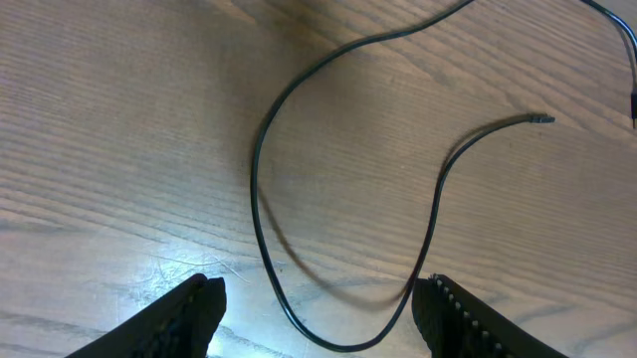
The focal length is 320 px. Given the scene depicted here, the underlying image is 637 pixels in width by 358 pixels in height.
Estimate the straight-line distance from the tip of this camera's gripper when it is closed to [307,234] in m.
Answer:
0.17

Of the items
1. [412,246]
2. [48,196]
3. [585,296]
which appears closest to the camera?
[48,196]

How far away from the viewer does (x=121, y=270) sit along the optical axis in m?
0.23

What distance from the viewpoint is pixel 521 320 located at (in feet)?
1.03

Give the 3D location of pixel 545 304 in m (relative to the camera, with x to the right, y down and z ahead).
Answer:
(0.227, 0.126, 0.322)

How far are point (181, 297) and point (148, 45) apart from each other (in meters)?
0.23

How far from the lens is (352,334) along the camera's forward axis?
274 millimetres

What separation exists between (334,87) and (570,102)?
9.94 inches

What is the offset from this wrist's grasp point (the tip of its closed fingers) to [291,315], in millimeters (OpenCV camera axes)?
(-23, 77, 166)

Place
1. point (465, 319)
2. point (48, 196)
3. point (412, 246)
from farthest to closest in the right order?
1. point (412, 246)
2. point (48, 196)
3. point (465, 319)

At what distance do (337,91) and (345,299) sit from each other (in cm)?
17.5

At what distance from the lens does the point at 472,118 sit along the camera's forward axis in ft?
0.99

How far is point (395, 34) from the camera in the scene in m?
0.28

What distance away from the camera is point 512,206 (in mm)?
313

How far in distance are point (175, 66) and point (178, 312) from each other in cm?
21.8

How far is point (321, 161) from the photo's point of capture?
26.8 centimetres

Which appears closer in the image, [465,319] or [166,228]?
[465,319]

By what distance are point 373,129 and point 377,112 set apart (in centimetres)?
1.5

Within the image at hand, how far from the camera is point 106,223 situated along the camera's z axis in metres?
0.23

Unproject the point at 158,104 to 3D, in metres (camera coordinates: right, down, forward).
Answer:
(-0.120, -0.056, 0.239)

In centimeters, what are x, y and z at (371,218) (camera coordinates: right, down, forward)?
(4.4, 3.3, 27.9)

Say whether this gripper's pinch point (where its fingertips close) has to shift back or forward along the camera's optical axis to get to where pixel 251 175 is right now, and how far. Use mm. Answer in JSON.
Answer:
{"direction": "forward", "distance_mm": 158}

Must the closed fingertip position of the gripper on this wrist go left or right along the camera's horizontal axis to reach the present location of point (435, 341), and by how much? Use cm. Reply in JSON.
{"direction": "right", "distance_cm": 3.3}

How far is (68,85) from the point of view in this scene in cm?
22.5

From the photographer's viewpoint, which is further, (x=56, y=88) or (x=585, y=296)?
(x=585, y=296)

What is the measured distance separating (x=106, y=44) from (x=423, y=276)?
1.033 ft
